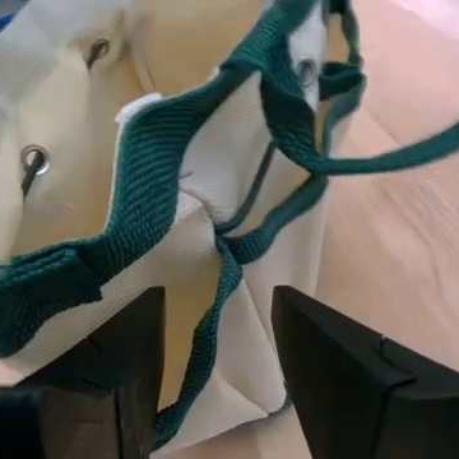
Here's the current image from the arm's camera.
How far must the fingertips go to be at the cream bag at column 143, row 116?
51mm
